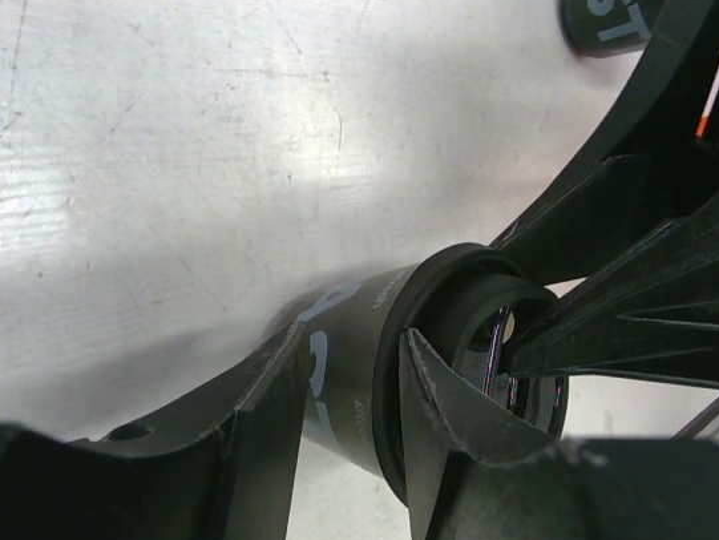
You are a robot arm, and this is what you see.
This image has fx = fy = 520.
- Quick one: depth of the spot at pixel 68,365? Tell me briefly.
- 18.4 cm from the camera.
- What is the distance between the camera and the spot at pixel 306,307? Tell me briefly.
- The spot at pixel 306,307 sits about 24.2 cm away.
- Please report the distance between the lens and the spot at pixel 500,49. Tell me briefly.
- Close to 32.7 cm.
- How far away does the spot at pixel 687,162 sit from the point where this was shot? Tell me briefly.
- 17.5 cm, roughly.
